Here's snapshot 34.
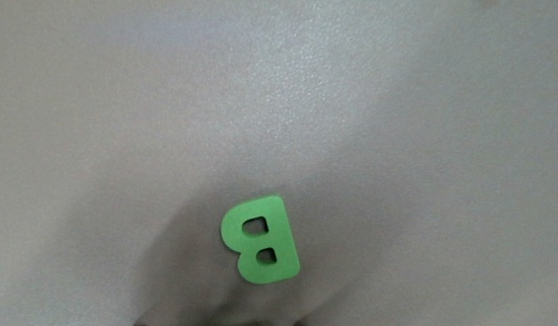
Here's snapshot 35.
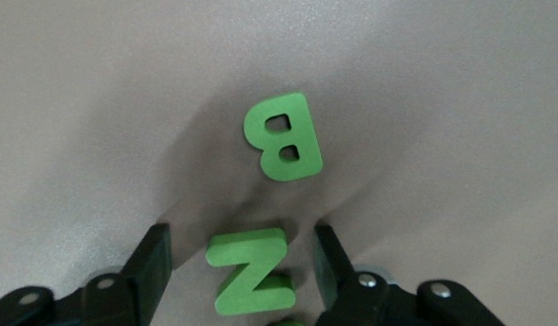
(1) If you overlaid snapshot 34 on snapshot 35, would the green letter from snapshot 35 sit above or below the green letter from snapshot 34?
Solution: above
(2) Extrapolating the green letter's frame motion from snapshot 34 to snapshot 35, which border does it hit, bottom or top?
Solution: top
